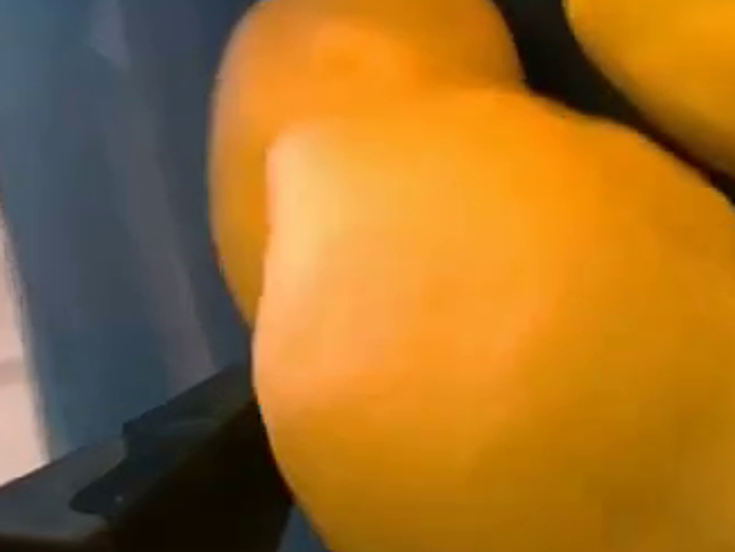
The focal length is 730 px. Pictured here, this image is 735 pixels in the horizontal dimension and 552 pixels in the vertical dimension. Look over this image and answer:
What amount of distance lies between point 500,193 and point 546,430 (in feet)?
0.076

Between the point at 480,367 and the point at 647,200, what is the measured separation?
2.5 cm

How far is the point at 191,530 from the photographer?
0.242 feet

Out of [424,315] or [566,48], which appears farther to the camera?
[566,48]

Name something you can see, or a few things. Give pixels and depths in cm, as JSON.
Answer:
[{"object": "yellow lemon", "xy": [593, 390], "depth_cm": 6.5}]

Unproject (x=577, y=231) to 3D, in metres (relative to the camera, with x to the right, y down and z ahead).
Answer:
(0.020, -0.004, 0.068)

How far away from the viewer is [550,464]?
65 mm

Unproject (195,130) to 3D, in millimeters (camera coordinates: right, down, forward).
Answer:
(-37, -32, 163)

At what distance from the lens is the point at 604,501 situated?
6.6cm

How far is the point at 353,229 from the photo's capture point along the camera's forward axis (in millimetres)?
76

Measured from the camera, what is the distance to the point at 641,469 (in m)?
0.065

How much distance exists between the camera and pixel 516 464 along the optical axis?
66 millimetres

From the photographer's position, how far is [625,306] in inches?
2.61

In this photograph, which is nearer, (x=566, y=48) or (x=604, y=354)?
(x=604, y=354)

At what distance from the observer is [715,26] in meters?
0.086

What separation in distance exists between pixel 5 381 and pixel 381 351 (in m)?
0.208

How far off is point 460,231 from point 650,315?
2.0 centimetres
